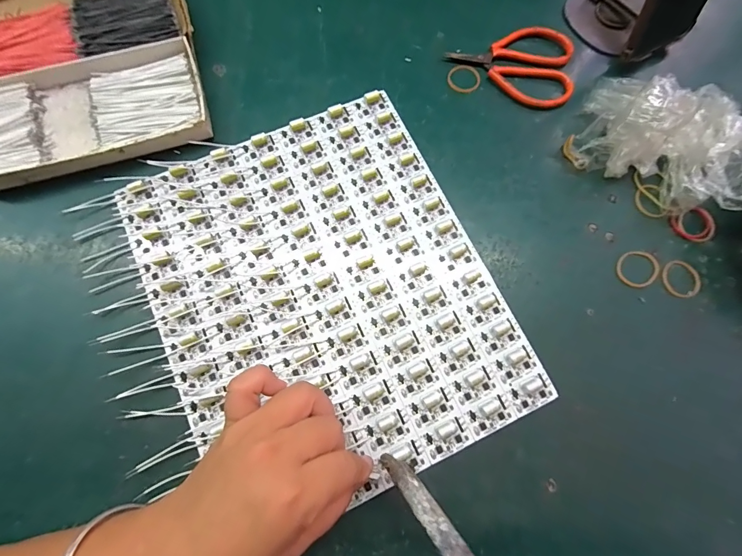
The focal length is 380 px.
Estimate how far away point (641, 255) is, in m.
0.30
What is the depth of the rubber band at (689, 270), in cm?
29.7
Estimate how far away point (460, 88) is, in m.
0.34
